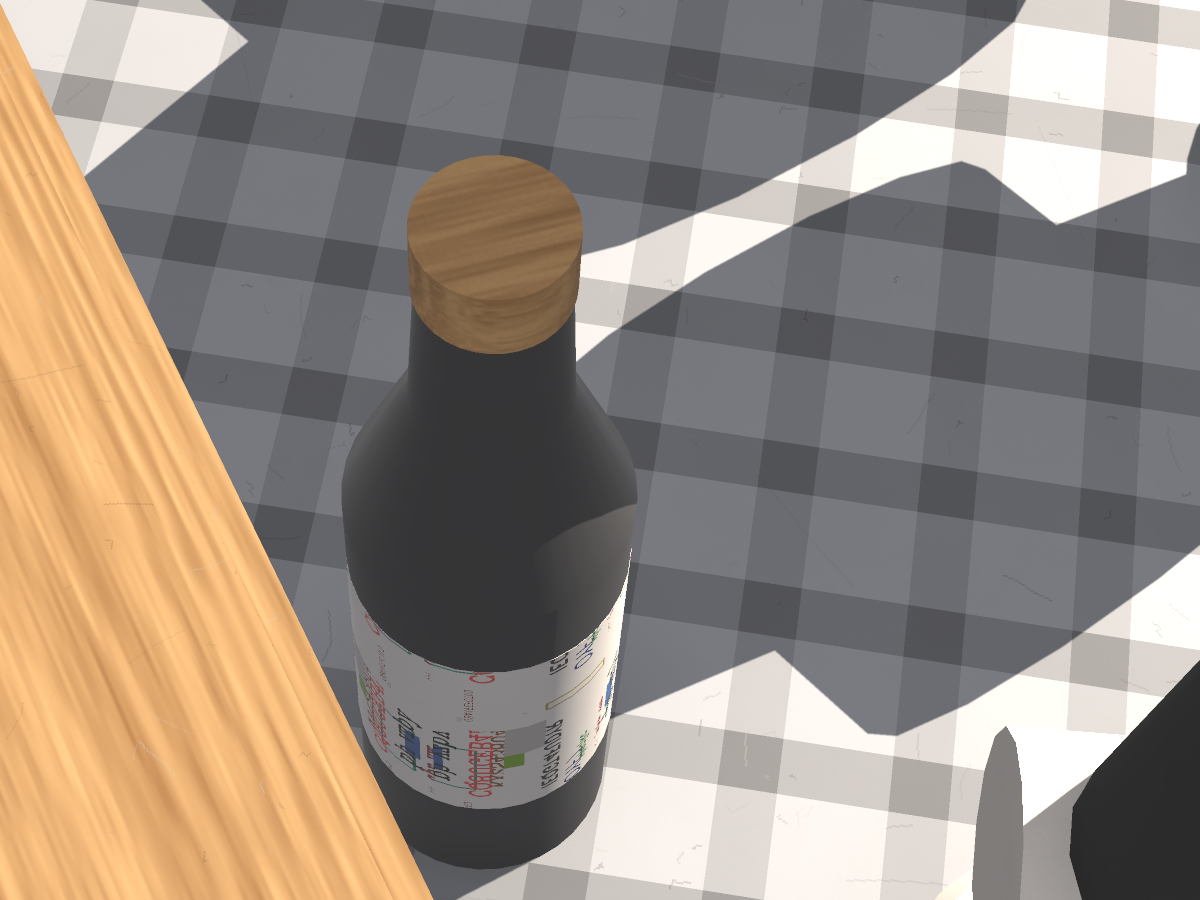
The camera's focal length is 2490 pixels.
Tell which is farther away: the surface at (382, 761) or the bottle at (489, 531).
Answer: the surface at (382, 761)
Tell which is farther away: the surface at (591, 729) or the surface at (1143, 169).
Answer: the surface at (1143, 169)
Tell which is farther away: the surface at (882, 722) or the surface at (498, 656).
Answer: the surface at (882, 722)
Find the depth of the surface at (441, 61). [cm]
Answer: ~73.1 cm
Estimate the camera's range to the surface at (919, 599). [cm]
Answer: ~65.1 cm
Between the bottle at (489, 531) and the surface at (382, 761), what's the distance? [cm]
Answer: ~12.4 cm
